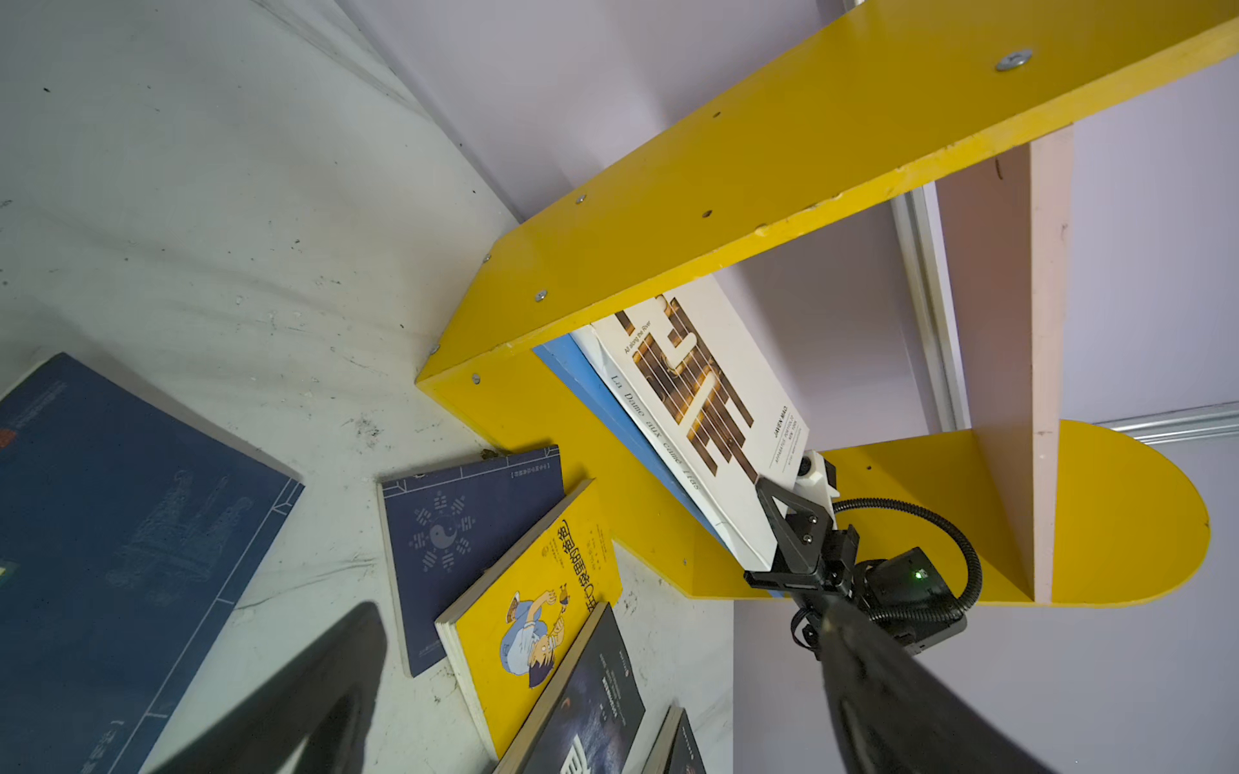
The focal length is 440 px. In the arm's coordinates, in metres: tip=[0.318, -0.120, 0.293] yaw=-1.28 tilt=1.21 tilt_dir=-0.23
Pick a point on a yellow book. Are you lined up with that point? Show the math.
Yellow book: at (510, 627)
Spot straight below the gripper: (202, 631)
Error right in the image ≈ 0.200 m
Error up in the image ≈ 0.001 m
Image right, in the arm's axes = (cos(yaw), sin(yaw)) = (cos(-1.28), sin(-1.28)) = (0.287, -0.958)
Image up, in the arm's axes = (-sin(yaw), cos(yaw)) = (0.958, 0.287)
Move = error right × image right + error up × image up = 0.200 × (0.287, -0.958) + 0.001 × (0.958, 0.287) = (0.058, -0.191) m
Goal = tip + move = (0.318, -0.120) + (0.058, -0.191) = (0.376, -0.311) m
Distance to move = √(0.058² + (-0.191)²) = 0.200 m
Lined up (within 0.02 m)? 0.200 ≥ 0.02, so no
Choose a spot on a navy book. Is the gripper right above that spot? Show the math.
Navy book: at (139, 514)
Spot straight below the gripper: (202, 631)
Error right in the image ≈ -0.045 m
Error up in the image ≈ 0.049 m
Image right, in the arm's axes = (cos(yaw), sin(yaw)) = (cos(-1.28), sin(-1.28)) = (0.287, -0.958)
Image up, in the arm's axes = (-sin(yaw), cos(yaw)) = (0.958, 0.287)
Move = error right × image right + error up × image up = -0.045 × (0.287, -0.958) + 0.049 × (0.958, 0.287) = (0.034, 0.057) m
Goal = tip + move = (0.318, -0.120) + (0.034, 0.057) = (0.352, -0.063) m
Distance to move = √(0.034² + 0.057²) = 0.066 m
Lined up (within 0.02 m)? 0.066 ≥ 0.02, so no
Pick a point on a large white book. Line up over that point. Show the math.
Large white book: at (677, 358)
Spot straight below the gripper: (202, 631)
Error right in the image ≈ 0.209 m
Error up in the image ≈ 0.189 m
Image right, in the arm's axes = (cos(yaw), sin(yaw)) = (cos(-1.28), sin(-1.28)) = (0.287, -0.958)
Image up, in the arm's axes = (-sin(yaw), cos(yaw)) = (0.958, 0.287)
Move = error right × image right + error up × image up = 0.209 × (0.287, -0.958) + 0.189 × (0.958, 0.287) = (0.241, -0.146) m
Goal = tip + move = (0.318, -0.120) + (0.241, -0.146) = (0.559, -0.266) m
Distance to move = √(0.241² + (-0.146)²) = 0.282 m
Lined up to begin with (within 0.02 m)? 0.282 ≥ 0.02, so no
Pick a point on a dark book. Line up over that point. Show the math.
Dark book: at (578, 732)
Spot straight below the gripper: (202, 631)
Error right in the image ≈ 0.300 m
Error up in the image ≈ -0.080 m
Image right, in the arm's axes = (cos(yaw), sin(yaw)) = (cos(-1.28), sin(-1.28)) = (0.287, -0.958)
Image up, in the arm's axes = (-sin(yaw), cos(yaw)) = (0.958, 0.287)
Move = error right × image right + error up × image up = 0.300 × (0.287, -0.958) + (-0.080) × (0.958, 0.287) = (0.009, -0.310) m
Goal = tip + move = (0.318, -0.120) + (0.009, -0.310) = (0.327, -0.430) m
Distance to move = √(0.009² + (-0.310)²) = 0.310 m
Lined up to begin with (within 0.02 m)? 0.310 ≥ 0.02, so no
